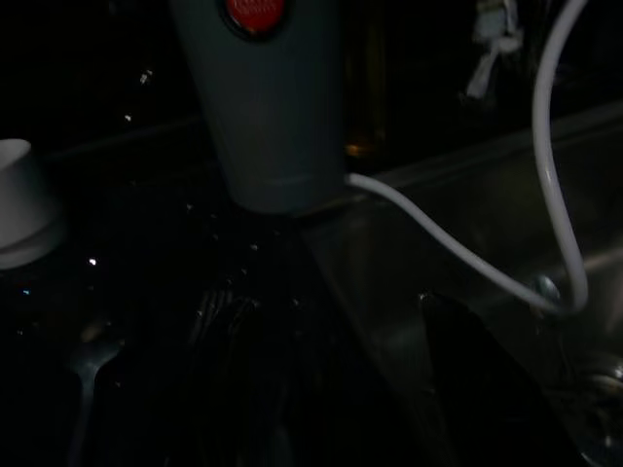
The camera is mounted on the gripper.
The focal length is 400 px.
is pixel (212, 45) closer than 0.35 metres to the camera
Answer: yes
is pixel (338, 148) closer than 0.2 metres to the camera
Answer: no
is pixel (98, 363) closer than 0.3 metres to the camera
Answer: yes
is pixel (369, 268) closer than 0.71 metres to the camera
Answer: yes
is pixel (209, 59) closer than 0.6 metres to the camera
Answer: yes
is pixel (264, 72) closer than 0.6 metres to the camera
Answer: yes
